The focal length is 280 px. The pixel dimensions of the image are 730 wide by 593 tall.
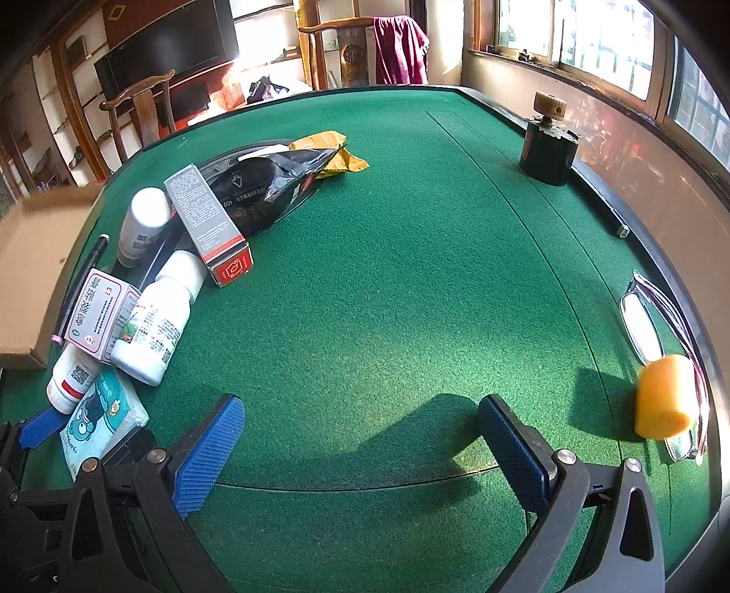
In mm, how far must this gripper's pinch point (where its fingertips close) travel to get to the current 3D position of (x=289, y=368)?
37

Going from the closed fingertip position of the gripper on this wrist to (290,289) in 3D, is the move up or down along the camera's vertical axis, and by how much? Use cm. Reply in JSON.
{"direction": "up", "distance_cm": 5.2}

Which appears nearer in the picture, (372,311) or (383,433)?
(383,433)

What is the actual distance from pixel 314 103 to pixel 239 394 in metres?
0.520

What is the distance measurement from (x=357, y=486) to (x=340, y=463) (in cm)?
1.2

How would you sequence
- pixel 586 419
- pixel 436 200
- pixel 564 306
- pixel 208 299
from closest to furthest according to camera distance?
pixel 586 419
pixel 564 306
pixel 208 299
pixel 436 200

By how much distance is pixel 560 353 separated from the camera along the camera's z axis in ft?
0.395

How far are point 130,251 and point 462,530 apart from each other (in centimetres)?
24.7

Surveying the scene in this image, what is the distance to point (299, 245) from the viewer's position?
6.99 inches

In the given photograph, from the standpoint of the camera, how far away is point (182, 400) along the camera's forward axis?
0.402 ft

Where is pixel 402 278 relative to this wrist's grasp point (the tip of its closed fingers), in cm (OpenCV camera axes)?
(2.2, -5.8, 2.6)

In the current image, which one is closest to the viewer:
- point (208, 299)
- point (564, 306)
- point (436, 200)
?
point (564, 306)

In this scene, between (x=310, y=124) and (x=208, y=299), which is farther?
(x=310, y=124)

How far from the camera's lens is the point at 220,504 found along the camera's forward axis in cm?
9.3

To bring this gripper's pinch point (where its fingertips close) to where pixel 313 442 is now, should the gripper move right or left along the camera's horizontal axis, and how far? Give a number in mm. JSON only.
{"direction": "left", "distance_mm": 21}

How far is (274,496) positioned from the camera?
9.7 cm

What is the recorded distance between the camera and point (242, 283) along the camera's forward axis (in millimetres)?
164

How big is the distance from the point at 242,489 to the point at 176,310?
0.331ft

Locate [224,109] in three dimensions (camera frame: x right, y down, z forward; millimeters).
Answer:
(-1021, -1553, 1498)

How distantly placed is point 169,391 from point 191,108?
241.7cm

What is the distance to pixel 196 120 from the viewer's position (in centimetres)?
146.6

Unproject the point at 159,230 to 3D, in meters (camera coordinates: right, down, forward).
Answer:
(-0.136, -0.058, 0.148)

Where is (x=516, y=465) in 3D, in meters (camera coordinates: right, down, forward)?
(0.051, 0.048, 0.072)

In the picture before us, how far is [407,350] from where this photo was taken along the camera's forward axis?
0.130 meters

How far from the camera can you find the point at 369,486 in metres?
0.098

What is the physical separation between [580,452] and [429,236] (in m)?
0.155
